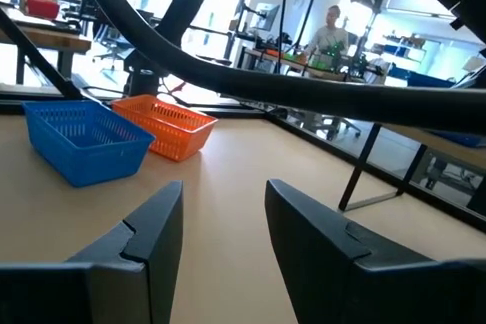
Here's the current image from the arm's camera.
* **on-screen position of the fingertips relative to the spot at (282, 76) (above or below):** below
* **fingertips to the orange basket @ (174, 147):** 38.7 centimetres
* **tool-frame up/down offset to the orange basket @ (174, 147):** 12.0 centimetres down
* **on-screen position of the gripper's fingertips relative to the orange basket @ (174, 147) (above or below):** below
